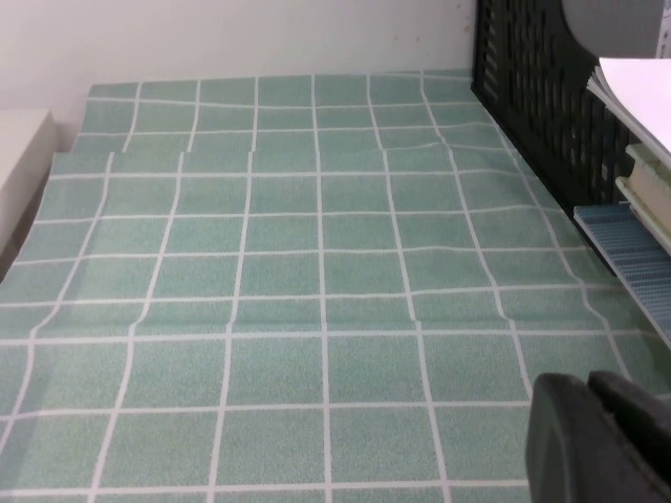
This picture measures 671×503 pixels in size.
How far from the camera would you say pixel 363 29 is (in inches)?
22.10

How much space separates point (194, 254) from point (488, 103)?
295 mm

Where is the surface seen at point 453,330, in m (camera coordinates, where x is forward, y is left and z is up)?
(0.335, -0.061, -0.038)

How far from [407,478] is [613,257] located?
13.8 centimetres

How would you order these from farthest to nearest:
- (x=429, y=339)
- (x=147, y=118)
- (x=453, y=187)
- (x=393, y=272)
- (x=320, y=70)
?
1. (x=320, y=70)
2. (x=147, y=118)
3. (x=453, y=187)
4. (x=393, y=272)
5. (x=429, y=339)

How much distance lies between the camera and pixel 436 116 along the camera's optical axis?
21.14 inches

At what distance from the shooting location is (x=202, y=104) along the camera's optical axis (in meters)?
0.542

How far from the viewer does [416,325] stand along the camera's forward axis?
1.110 ft

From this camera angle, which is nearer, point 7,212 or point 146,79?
point 7,212

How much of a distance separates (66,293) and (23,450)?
0.104 m

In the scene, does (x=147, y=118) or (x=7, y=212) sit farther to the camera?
(x=147, y=118)

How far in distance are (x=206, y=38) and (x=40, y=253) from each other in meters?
0.254

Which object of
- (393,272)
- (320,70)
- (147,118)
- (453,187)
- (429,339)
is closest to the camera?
(429,339)

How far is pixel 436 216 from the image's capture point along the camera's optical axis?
16.56 inches

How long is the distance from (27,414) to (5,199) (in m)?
0.222

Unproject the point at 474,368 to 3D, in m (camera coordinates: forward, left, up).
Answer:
(0.316, -0.067, -0.054)

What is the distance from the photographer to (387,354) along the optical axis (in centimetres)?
32.3

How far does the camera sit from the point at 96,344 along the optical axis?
32.9 centimetres

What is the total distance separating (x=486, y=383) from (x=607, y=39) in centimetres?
20.1

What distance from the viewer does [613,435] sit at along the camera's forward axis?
0.090 metres

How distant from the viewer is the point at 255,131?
0.516 meters

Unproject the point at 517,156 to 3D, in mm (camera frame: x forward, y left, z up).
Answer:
(483, -135, 77)

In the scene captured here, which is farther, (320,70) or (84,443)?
(320,70)
